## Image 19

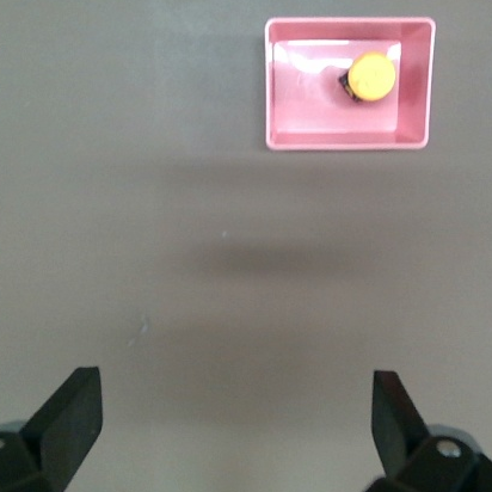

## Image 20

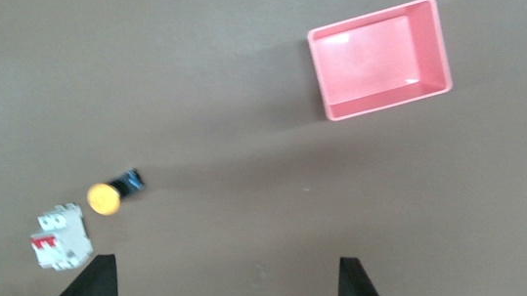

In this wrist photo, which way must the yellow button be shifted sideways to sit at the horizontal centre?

right

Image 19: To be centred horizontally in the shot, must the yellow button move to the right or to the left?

left

